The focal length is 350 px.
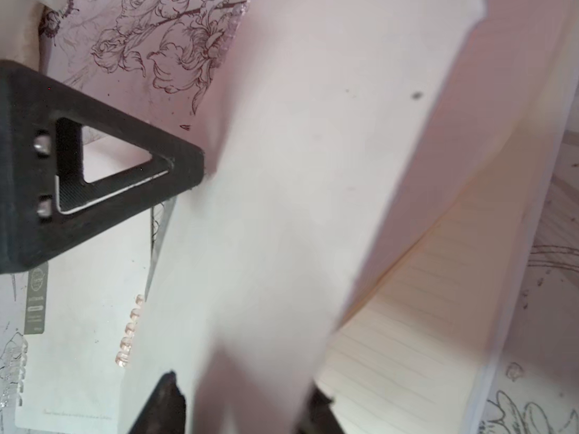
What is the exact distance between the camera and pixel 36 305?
0.288m

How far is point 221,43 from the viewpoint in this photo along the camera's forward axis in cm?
25.4

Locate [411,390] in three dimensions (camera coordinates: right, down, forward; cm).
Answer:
(5.4, 7.3, 18.0)

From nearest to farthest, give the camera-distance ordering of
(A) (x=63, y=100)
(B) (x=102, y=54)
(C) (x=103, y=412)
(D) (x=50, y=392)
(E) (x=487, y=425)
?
(A) (x=63, y=100)
(E) (x=487, y=425)
(C) (x=103, y=412)
(D) (x=50, y=392)
(B) (x=102, y=54)

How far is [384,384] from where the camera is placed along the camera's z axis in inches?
7.24

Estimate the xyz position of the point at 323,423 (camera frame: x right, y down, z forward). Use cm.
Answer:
(0.7, 4.1, 8.1)

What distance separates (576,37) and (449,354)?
143 mm

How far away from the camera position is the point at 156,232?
249mm

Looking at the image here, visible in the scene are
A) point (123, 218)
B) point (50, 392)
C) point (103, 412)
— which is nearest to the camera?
point (123, 218)

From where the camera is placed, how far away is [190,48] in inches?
10.47

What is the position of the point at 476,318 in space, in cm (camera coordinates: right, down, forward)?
(8.0, 4.1, 17.5)

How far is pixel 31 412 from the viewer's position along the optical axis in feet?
0.891

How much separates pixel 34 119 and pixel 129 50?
0.232 m

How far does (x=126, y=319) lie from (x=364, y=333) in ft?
0.547

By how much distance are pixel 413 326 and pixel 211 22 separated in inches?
9.27

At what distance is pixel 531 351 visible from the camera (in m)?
0.167

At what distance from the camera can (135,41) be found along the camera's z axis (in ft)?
0.964

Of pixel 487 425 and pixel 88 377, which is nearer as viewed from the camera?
pixel 487 425

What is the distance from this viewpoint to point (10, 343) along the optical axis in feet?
0.981

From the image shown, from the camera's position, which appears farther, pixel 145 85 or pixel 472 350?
pixel 145 85

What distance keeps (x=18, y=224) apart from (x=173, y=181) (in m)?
0.059

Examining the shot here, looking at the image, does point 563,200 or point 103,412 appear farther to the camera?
point 103,412

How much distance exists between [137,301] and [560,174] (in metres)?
0.248
